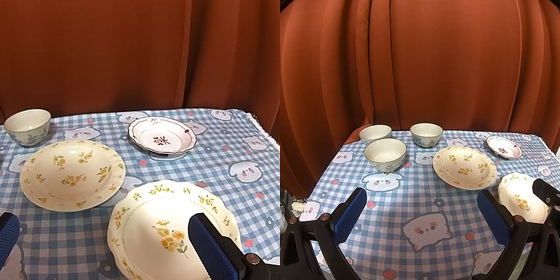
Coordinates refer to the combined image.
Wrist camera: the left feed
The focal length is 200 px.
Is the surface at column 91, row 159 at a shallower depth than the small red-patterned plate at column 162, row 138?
Yes

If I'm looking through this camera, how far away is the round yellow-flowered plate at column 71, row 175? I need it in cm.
Close to 40 centimetres.

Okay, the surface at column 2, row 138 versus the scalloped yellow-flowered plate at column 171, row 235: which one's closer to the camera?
The scalloped yellow-flowered plate at column 171, row 235 is nearer the lens.

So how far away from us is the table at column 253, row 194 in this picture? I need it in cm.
Looks like 41 centimetres.

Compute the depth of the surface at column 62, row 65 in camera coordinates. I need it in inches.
20 inches.

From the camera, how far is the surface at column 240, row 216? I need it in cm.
That's 35 centimetres.

